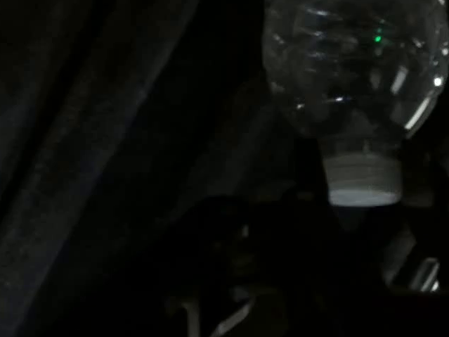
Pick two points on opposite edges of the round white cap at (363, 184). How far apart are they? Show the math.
Actual size: about 1.7 cm
Edges: (360, 151), (366, 206)
Apparent size = sqrt((366 - 360)^2 + (206 - 151)^2) = 55 px
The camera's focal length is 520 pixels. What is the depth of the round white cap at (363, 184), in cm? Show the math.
Distance from the camera = focal length * actual size / apparent size = 520 * 1.7 / 55 = 16.1 cm
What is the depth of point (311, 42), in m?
0.150
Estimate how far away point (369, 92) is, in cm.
15.1
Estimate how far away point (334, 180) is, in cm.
15.1
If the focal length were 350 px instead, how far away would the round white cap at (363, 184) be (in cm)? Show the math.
Distance from the camera = focal length * actual size / apparent size = 350 * 1.7 / 55 = 10.8 cm
